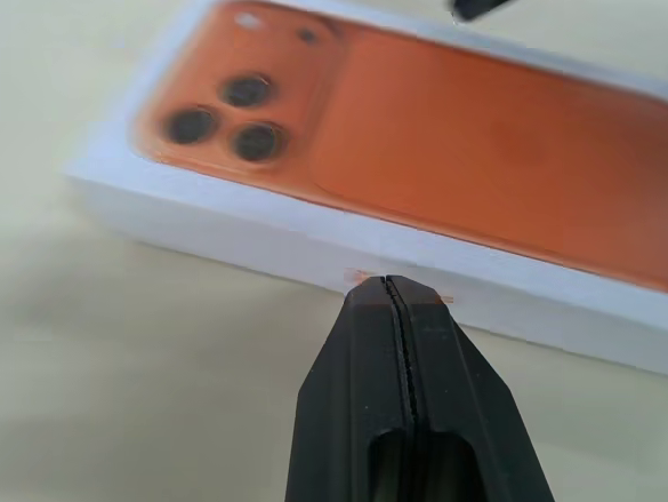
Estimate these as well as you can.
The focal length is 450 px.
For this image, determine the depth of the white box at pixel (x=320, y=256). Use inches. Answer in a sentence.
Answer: The white box at pixel (x=320, y=256) sits 4.1 in from the camera.
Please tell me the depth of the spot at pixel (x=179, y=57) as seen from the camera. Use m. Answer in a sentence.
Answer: Looking through the camera, the spot at pixel (x=179, y=57) is about 0.121 m away.
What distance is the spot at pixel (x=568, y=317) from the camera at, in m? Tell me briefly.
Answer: The spot at pixel (x=568, y=317) sits 0.096 m from the camera.
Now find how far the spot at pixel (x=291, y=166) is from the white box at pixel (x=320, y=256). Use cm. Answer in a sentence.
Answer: The distance from the white box at pixel (x=320, y=256) to the spot at pixel (x=291, y=166) is 2.2 cm.
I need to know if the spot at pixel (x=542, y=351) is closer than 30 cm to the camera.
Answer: Yes.
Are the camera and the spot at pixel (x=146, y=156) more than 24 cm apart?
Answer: No.
